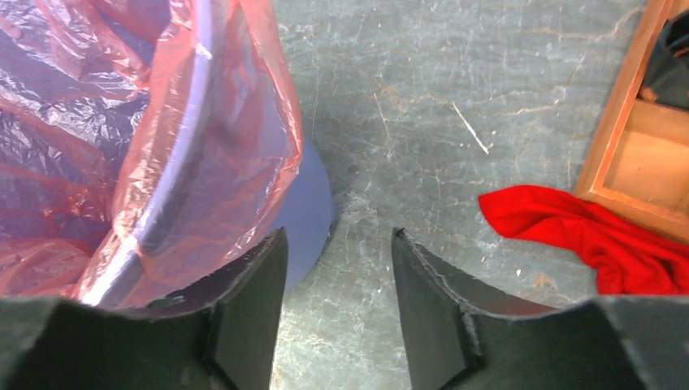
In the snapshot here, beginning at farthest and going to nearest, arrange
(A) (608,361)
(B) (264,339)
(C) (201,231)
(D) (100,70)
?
(D) (100,70) > (C) (201,231) > (B) (264,339) > (A) (608,361)

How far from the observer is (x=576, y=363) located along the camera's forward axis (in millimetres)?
37

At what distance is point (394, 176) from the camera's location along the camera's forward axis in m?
0.378

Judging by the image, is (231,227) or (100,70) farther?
(100,70)

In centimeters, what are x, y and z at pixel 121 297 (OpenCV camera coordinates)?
(-7.2, 3.3, 11.3)

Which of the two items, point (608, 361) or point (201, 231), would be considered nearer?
point (608, 361)

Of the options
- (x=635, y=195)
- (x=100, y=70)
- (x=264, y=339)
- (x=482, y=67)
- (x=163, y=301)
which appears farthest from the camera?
(x=482, y=67)

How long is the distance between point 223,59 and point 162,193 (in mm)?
54

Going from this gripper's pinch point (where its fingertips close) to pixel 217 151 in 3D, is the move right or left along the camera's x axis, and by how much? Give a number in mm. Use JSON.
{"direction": "left", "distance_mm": 46}

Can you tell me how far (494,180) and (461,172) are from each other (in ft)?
0.106

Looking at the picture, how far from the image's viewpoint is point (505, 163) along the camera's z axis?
13.91 inches

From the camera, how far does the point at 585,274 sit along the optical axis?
0.314 m

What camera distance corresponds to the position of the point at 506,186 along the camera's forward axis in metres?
0.348

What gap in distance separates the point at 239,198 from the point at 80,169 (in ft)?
0.595

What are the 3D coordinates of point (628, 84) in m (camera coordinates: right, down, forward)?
(0.252, -0.099, 0.307)

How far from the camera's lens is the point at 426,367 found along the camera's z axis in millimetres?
87

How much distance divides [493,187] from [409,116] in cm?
11.8

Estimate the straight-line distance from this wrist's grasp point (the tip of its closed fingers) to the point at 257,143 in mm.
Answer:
53

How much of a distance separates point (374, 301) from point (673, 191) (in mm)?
288

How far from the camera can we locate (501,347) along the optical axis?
0.048 meters

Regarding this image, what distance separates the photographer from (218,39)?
0.409ft

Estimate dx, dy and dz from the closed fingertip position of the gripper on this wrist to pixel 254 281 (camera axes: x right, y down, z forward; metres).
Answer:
(-0.022, 0.006, -0.057)

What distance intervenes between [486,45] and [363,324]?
1.080ft

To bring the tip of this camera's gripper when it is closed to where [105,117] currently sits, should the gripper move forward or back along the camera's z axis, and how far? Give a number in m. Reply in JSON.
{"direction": "forward", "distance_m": 0.099}

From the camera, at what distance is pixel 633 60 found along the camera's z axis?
12.69 inches

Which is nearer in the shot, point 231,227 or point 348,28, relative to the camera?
point 231,227

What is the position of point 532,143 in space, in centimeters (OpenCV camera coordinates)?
(19.1, -5.3, 35.2)
